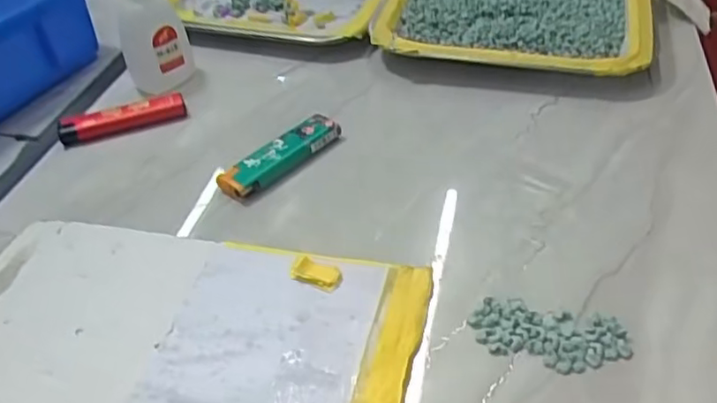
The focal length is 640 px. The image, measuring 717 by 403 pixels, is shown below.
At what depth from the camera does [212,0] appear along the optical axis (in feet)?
1.834

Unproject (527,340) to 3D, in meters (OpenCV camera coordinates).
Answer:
(0.072, 0.059, 0.272)

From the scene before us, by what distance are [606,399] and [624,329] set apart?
0.120ft

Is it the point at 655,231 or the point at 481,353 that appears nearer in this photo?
the point at 481,353

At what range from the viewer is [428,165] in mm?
366

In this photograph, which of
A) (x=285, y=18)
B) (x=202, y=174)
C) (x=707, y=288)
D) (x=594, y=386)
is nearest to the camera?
(x=594, y=386)

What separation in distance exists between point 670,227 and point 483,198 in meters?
0.093

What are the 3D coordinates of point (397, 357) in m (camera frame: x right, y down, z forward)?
(0.016, 0.065, 0.269)

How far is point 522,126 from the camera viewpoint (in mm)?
392

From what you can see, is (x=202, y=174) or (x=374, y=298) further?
(x=202, y=174)

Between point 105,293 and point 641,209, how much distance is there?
0.273 metres

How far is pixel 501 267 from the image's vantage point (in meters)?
0.307

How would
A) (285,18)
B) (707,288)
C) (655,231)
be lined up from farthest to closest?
1. (285,18)
2. (655,231)
3. (707,288)

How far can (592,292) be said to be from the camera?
0.961ft

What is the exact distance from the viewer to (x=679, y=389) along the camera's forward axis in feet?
0.832

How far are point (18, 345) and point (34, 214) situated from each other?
0.097m

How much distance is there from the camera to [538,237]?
1.054 ft

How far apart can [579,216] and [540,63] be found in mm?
125

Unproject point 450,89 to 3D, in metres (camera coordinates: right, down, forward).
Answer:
(0.062, -0.075, 0.430)

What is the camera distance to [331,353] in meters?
0.272

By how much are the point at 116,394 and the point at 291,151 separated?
16.5 centimetres

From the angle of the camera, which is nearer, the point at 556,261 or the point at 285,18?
the point at 556,261

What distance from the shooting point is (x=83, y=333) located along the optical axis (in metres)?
0.292
